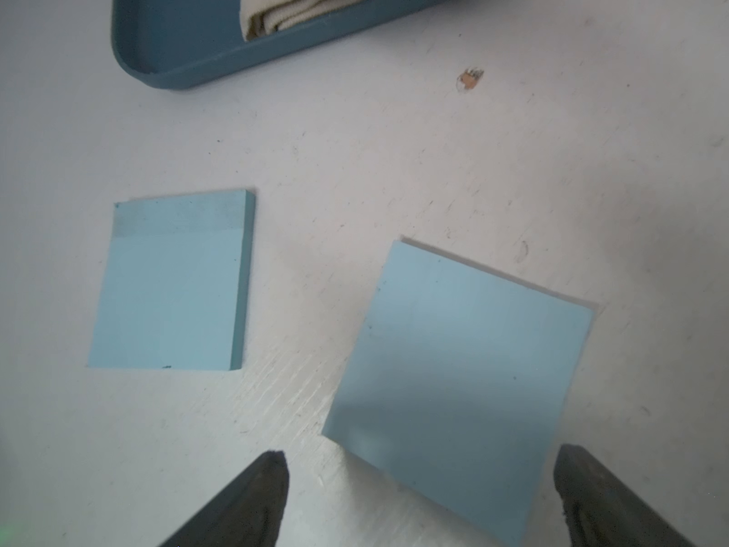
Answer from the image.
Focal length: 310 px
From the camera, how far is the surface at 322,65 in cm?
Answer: 15.9 centimetres
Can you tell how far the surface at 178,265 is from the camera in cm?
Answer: 16.3 centimetres
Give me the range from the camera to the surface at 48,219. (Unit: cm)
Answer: 20.3 centimetres
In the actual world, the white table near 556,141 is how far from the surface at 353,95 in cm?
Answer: 9.4 centimetres
